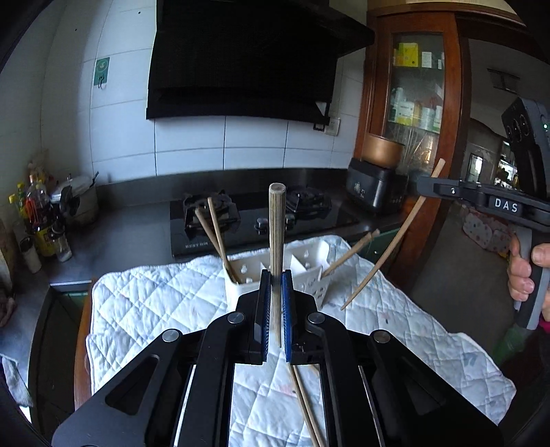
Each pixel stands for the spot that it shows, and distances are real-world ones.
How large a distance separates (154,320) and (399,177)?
1.078 metres

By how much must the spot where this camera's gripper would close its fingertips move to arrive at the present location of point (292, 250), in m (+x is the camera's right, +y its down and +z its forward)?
(0.027, 0.015, 0.247)

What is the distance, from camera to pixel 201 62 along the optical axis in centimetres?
63.0

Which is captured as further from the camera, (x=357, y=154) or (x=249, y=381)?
(x=357, y=154)

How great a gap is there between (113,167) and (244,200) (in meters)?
0.656

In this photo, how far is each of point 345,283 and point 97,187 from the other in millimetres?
1053

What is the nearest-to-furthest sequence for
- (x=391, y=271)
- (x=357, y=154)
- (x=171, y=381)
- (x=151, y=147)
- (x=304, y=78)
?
1. (x=171, y=381)
2. (x=151, y=147)
3. (x=304, y=78)
4. (x=391, y=271)
5. (x=357, y=154)

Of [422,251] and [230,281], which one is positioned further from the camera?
[422,251]

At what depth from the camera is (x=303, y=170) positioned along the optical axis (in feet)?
3.852

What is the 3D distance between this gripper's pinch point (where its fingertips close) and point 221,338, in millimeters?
71

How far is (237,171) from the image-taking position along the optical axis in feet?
3.308

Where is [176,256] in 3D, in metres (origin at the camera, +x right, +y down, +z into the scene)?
(-0.292, 0.098, 0.560)

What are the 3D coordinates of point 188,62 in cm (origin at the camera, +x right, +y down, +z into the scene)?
(-35.2, -63.4, 60.8)

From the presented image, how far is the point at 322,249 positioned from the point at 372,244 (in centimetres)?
59.0

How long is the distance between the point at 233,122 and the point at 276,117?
204mm

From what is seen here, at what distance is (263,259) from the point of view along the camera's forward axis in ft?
1.151

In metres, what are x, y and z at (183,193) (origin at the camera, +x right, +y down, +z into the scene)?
(-0.444, -0.139, 0.925)

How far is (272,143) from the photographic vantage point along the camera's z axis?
104.7 cm

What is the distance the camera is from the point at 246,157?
1.022 meters

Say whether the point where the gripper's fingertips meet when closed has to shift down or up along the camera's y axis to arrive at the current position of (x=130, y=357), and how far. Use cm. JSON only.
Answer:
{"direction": "down", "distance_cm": 20.3}

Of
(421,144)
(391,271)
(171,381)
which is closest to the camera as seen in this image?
(171,381)

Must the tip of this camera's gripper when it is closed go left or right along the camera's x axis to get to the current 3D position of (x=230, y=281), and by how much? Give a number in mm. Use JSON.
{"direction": "left", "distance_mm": 65}

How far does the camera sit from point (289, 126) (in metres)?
1.039

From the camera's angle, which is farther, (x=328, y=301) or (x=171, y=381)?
(x=328, y=301)

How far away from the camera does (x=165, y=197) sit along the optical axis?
35.18 inches

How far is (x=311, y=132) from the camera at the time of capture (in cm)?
111.0

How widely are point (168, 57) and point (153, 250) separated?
0.734m
